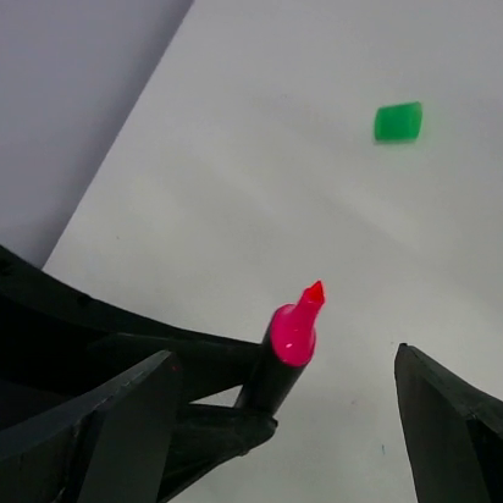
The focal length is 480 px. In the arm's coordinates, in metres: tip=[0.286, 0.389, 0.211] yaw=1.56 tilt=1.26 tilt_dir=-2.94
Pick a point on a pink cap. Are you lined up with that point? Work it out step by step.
Pink cap: pixel (292, 329)
Spot straight below the gripper: (307, 364)
Gap right in the image ≈ -0.001 m
Gap up in the image ≈ 0.011 m
Image right, in the arm's axes = (cos(yaw), sin(yaw)) = (cos(1.56), sin(1.56)) = (0.011, 1.000)
Image up, in the arm's axes = (-sin(yaw), cos(yaw)) = (-1.000, 0.011)
Move = gap right × image right + gap up × image up = -0.001 × (0.011, 1.000) + 0.011 × (-1.000, 0.011) = (-0.011, -0.001) m
New position = tip + move = (0.286, 0.389) + (-0.011, -0.001) = (0.275, 0.388) m
Distance to move = √((-0.011)² + (-0.001)²) = 0.011 m
Lined up (within 0.02 m)? 0.011 < 0.02, so yes
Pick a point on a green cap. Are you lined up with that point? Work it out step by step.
Green cap: pixel (397, 122)
Spot straight below the gripper: (307, 364)
Gap right in the image ≈ -0.012 m (as if seen from straight overhead; perspective puts the point's pixel right of the landing spot)
Gap up in the image ≈ 0.191 m
Image right, in the arm's axes = (cos(yaw), sin(yaw)) = (cos(1.56), sin(1.56)) = (0.011, 1.000)
Image up, in the arm's axes = (-sin(yaw), cos(yaw)) = (-1.000, 0.011)
Move = gap right × image right + gap up × image up = -0.012 × (0.011, 1.000) + 0.191 × (-1.000, 0.011) = (-0.191, -0.010) m
New position = tip + move = (0.286, 0.389) + (-0.191, -0.010) = (0.095, 0.379) m
Distance to move = √((-0.191)² + (-0.010)²) = 0.191 m
Lined up (within 0.02 m)? 0.191 ≥ 0.02, so no
